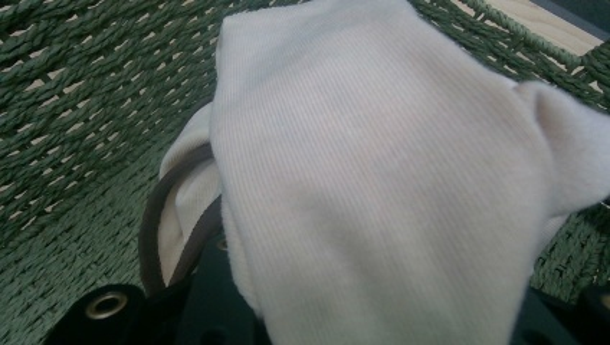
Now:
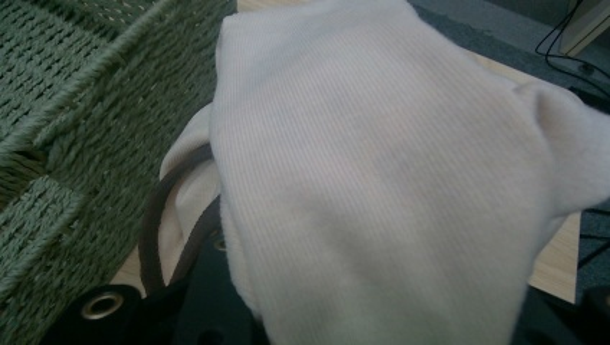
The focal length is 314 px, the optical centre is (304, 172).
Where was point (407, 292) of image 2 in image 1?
moved
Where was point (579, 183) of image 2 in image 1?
moved
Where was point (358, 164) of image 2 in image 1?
moved
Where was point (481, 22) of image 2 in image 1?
out of view
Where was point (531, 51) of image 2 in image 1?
out of view
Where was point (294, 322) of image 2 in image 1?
moved
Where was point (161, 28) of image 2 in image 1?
out of view
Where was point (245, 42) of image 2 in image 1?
moved
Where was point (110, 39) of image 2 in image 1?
hidden
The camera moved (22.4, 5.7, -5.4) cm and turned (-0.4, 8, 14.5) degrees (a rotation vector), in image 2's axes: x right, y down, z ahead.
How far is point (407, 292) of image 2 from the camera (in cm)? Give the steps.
Match in image 1: it moved, so can't triangulate
Depth by eye ≈ 5.6 cm
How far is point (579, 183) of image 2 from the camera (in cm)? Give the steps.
Match in image 1: it moved, so can't triangulate
Depth by eye ≈ 6.0 cm
